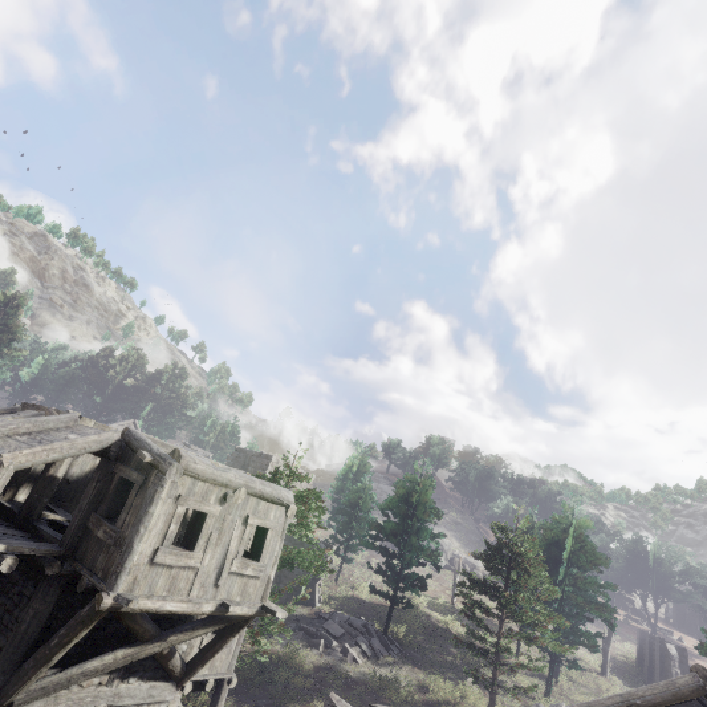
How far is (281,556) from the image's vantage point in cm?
1772

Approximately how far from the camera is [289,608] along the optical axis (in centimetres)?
1889

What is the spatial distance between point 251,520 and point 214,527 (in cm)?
114

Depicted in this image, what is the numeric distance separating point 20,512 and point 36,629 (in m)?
3.33

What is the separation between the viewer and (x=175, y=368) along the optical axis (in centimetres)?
6370

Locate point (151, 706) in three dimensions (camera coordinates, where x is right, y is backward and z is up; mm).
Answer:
(-5477, -11782, -9628)

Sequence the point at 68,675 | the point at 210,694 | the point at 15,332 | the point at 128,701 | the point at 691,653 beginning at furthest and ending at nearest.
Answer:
the point at 691,653 > the point at 15,332 > the point at 210,694 > the point at 128,701 > the point at 68,675

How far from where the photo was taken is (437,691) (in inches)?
866

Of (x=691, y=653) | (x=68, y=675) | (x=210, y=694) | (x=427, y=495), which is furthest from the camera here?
(x=691, y=653)

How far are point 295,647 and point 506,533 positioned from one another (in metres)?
12.5

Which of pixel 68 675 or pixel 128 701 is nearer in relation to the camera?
pixel 68 675

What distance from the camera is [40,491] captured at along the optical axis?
1171 cm

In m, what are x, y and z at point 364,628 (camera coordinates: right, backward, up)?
(0.68, -26.75, -17.18)

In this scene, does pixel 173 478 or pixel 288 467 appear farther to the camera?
pixel 288 467

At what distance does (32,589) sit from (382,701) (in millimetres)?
17292

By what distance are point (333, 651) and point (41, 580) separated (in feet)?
62.2

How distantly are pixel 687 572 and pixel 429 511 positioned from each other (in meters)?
60.4

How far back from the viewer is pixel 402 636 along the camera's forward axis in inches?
1144

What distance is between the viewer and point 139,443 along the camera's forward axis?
10.7m

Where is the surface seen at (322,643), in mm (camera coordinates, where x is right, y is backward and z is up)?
(-1701, -24188, -16402)

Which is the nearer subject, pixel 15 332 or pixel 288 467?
pixel 288 467

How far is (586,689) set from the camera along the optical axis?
101 feet

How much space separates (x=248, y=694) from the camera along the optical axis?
18.4m
